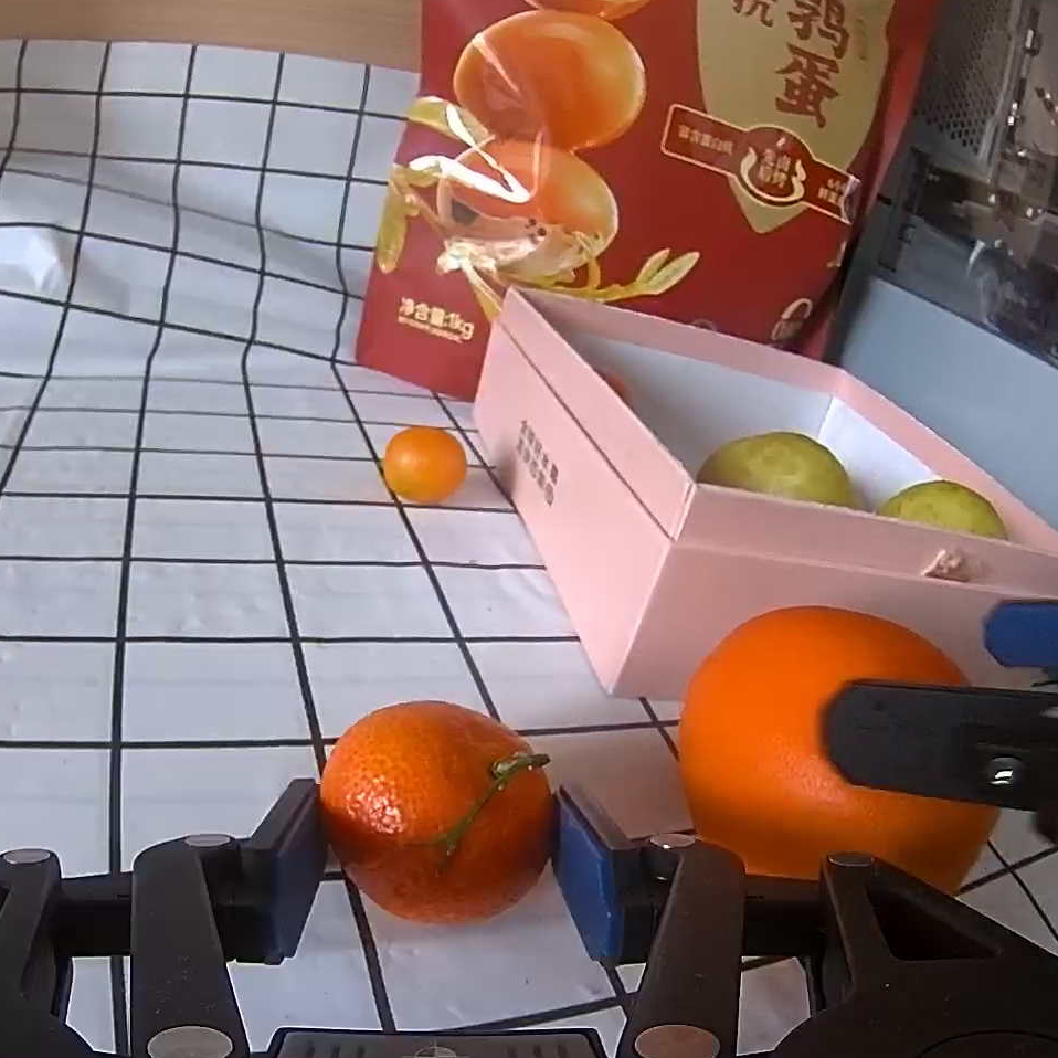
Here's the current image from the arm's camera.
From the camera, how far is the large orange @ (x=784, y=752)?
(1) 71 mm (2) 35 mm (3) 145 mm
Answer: 3
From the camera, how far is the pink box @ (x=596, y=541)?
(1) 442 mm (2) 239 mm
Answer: 2
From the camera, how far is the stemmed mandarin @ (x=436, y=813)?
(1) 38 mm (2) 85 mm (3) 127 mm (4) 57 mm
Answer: 3
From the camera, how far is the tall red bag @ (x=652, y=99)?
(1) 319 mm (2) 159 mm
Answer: 1
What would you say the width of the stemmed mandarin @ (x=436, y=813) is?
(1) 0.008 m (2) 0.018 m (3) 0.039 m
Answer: 3
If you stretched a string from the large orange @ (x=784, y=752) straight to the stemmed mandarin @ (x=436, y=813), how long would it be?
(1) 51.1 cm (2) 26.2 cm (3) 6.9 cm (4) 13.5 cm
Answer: 3
